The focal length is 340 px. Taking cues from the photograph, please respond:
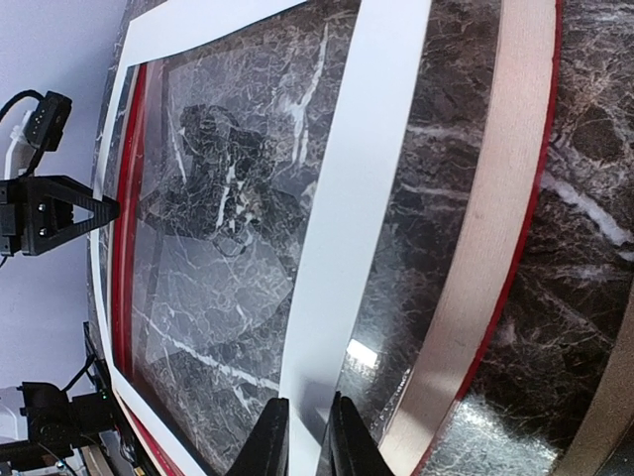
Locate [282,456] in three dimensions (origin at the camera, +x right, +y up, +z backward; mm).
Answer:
(-5, -47, -63)

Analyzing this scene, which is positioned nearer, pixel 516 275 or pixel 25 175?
pixel 516 275

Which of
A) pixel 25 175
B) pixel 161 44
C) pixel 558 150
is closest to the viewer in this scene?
pixel 558 150

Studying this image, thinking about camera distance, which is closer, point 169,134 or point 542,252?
point 542,252

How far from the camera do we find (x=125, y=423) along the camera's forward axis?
36.7cm

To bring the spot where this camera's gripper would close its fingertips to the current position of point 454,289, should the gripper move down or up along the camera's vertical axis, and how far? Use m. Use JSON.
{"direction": "up", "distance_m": 0.038}

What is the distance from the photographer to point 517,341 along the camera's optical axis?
0.090m

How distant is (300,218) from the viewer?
0.153m

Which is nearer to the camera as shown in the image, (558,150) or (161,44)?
(558,150)

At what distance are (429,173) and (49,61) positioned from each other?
0.616 metres

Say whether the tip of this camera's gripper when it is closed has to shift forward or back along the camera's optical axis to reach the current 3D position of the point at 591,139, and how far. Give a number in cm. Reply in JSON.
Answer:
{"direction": "back", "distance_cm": 2.1}

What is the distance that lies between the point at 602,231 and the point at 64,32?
68.8 centimetres

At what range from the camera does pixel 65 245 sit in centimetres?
50.3

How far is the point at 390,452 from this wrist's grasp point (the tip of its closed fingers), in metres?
0.035

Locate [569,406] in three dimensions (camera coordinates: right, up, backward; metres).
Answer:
(0.082, -0.053, -0.076)

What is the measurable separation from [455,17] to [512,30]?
0.101ft

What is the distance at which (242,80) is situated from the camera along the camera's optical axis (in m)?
0.183

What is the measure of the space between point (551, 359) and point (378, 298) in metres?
0.067

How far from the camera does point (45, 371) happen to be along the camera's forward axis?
502mm

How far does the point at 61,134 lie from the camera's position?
25.3 cm

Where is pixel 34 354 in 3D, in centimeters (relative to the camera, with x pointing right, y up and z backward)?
(-52.9, -22.3, -48.2)

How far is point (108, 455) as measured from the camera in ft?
1.831

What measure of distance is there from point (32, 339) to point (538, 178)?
0.741m

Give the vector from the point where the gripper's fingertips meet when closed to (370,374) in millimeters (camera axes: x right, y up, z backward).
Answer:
(25, -2, -34)

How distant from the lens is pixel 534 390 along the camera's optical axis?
0.278ft

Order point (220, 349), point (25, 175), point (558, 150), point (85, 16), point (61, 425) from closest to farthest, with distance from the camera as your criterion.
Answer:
point (558, 150) < point (220, 349) < point (25, 175) < point (61, 425) < point (85, 16)

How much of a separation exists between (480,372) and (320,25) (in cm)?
16.3
